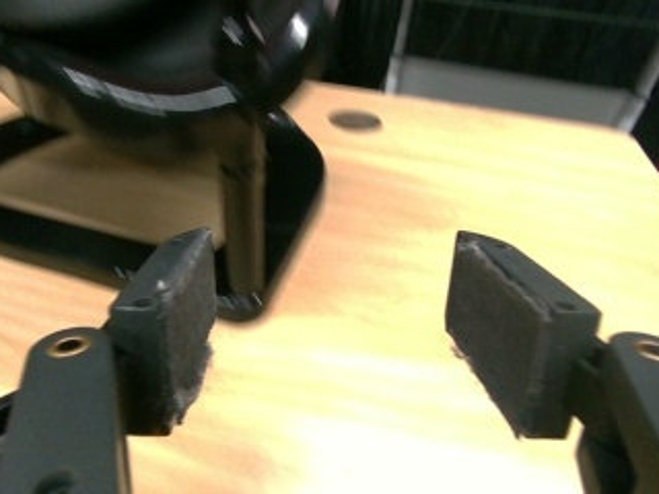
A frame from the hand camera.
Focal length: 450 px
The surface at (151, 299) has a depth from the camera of 0.071 m.
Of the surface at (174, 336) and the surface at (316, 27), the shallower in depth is the surface at (174, 336).
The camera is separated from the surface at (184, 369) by 0.078 m.
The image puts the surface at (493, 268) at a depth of 0.088 m.
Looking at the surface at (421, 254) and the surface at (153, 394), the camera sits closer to the surface at (153, 394).
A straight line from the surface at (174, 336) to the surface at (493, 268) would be 0.060 m long.
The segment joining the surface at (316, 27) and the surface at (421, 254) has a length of 0.143 m.
